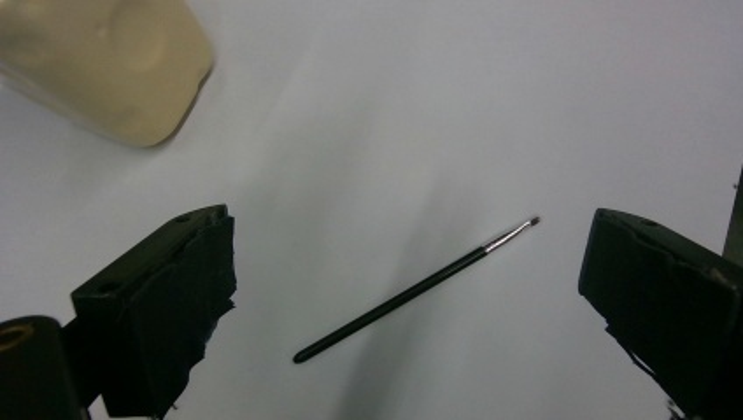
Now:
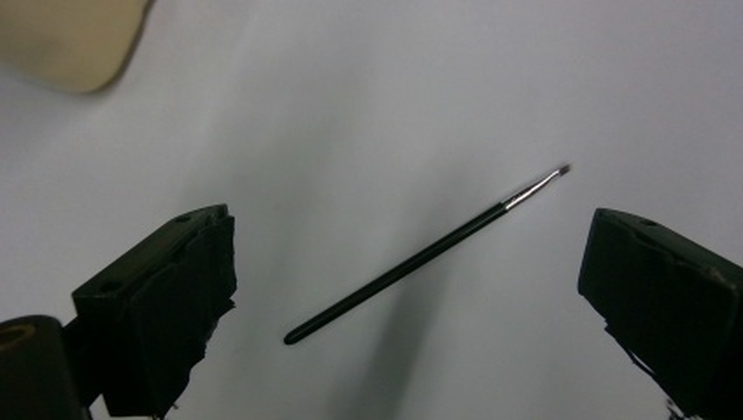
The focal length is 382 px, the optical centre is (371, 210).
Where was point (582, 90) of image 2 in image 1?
[549, 155]
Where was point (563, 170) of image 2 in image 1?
[533, 221]
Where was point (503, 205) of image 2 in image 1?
[484, 249]
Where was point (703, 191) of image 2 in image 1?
hidden
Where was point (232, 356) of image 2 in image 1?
[247, 372]
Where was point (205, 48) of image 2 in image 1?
[245, 115]
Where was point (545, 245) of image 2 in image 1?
[521, 283]
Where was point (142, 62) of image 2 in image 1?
[193, 124]
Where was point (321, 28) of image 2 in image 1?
[338, 103]
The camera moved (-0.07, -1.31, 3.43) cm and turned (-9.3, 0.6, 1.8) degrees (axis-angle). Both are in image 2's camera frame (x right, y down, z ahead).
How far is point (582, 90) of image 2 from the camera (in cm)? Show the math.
In image 1: (549, 155)
Lens distortion: small
Corrected for the turn = (549, 155) rotated by (9.3, -0.6, -1.8) degrees = (548, 84)
Disparity in x = 548 − 582 = -34 px
Pixels from centre = 548 − 371 = 177 px
Depth = (focal length × move right − pixels from centre × move ahead) / disparity = (382 × (-0.07) − 177 × 3.43) / (-34) = (-26.74 − 607.11) / (-34) = -633.85 / (-34) = 18.6 cm
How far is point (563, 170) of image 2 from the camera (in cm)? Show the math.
In image 1: (533, 221)
Lens distortion: small
Corrected for the turn = (533, 221) rotated by (9.3, -0.6, -1.8) degrees = (529, 154)
Disparity in x = 529 − 563 = -34 px
Pixels from centre = 529 − 371 = 158 px
Depth = (focal length × move right − pixels from centre × move ahead) / disparity = (382 × (-0.07) − 158 × 3.43) / (-34) = (-26.74 − 541.94) / (-34) = -568.68 / (-34) = 16.7 cm
